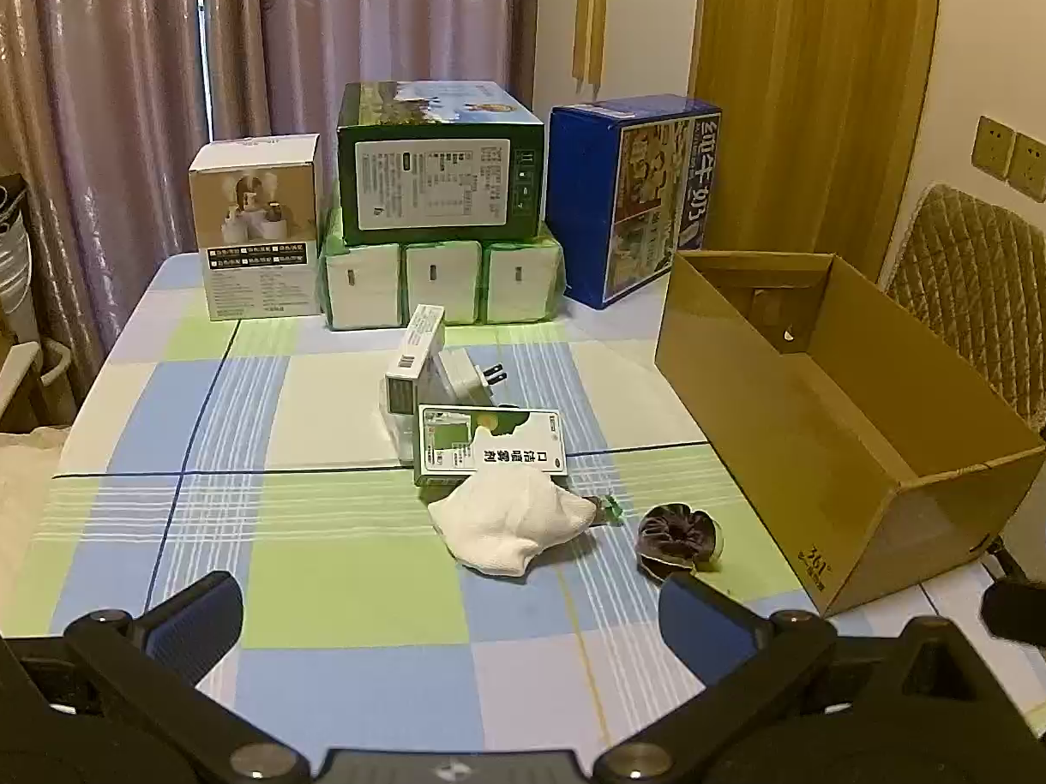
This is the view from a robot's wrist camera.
1. From this photo, how wide is the white cloth at x=509, y=511? Answer in a sentence.
The white cloth at x=509, y=511 is approximately 8.5 centimetres in width.
2. Depth of the white cloth at x=509, y=511 from the viewer? Answer in a sentence.
Seen from the camera, the white cloth at x=509, y=511 lies at a depth of 43.2 centimetres.
